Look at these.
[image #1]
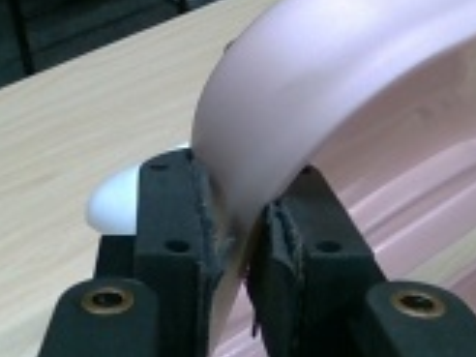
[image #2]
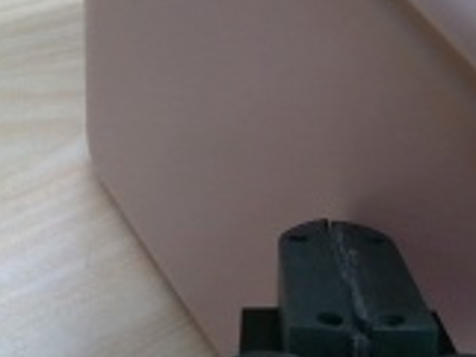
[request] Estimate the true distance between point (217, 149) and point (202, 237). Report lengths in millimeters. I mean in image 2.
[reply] 35 mm
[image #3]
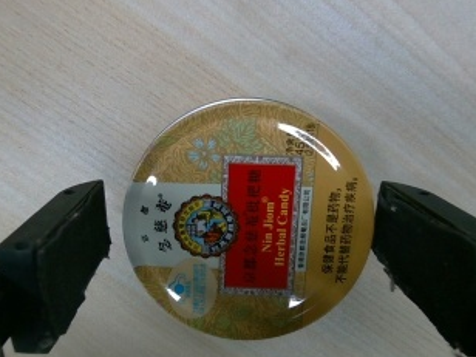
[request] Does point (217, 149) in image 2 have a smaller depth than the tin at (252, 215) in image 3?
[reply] No
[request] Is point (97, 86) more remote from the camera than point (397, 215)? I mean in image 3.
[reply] Yes
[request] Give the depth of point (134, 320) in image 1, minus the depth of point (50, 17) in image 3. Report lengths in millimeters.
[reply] -33 mm
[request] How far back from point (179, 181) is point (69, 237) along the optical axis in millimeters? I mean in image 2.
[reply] 30 mm
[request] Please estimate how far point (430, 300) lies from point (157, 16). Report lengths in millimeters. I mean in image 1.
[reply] 1719 mm
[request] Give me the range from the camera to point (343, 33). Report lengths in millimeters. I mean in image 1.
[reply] 91 mm
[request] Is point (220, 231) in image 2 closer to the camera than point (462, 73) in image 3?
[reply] No
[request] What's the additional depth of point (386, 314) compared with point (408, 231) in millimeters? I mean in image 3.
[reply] 48 mm
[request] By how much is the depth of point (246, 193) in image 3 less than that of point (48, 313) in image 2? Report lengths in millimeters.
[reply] 88 mm
